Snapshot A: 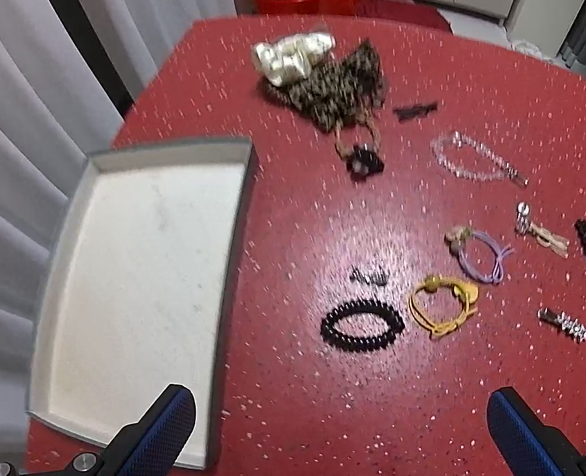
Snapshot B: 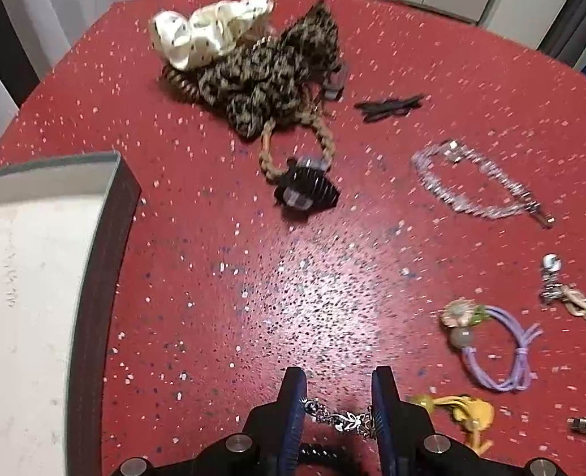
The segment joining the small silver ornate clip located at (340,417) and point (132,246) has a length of 149 mm.
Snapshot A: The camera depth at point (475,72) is 392 mm.
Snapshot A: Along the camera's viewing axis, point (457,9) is 1421 mm out.
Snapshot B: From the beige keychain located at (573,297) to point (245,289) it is 209 mm.
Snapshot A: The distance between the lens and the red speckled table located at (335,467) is 221 mm.
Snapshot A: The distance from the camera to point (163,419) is 85 mm.
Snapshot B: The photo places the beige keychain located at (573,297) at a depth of 171 mm.
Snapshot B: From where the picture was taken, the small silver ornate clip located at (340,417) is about 149 mm away.
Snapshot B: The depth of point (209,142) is 226 mm.
